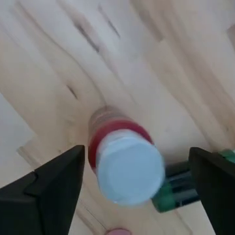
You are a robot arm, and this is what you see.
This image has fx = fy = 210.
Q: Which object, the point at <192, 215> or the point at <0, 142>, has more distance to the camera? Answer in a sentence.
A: Comparing the point at <0, 142> and the point at <192, 215>, the more distant object is the point at <192, 215>.
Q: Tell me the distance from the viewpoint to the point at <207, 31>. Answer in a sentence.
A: From the viewpoint of this photo, the point at <207, 31> is 0.176 m away.
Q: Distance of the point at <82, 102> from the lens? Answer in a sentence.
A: From where the picture was taken, the point at <82, 102> is about 0.172 m away.
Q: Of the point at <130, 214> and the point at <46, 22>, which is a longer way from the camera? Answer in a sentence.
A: Of the pair the point at <130, 214> and the point at <46, 22>, the one farther out is the point at <130, 214>.
